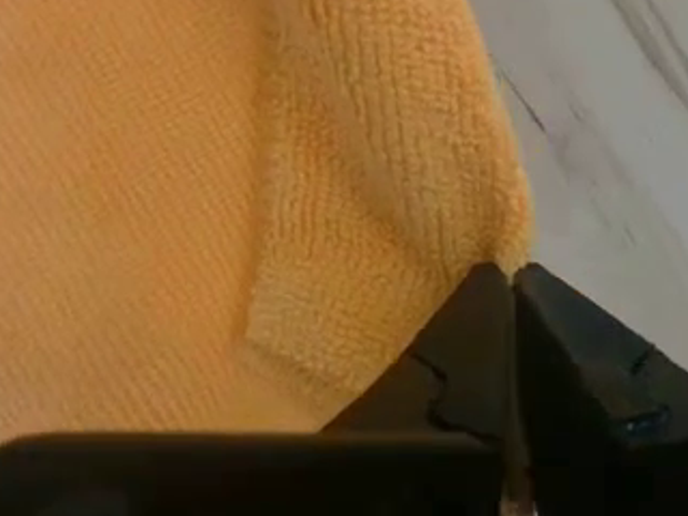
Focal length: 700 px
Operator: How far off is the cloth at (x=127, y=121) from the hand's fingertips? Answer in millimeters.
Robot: 85
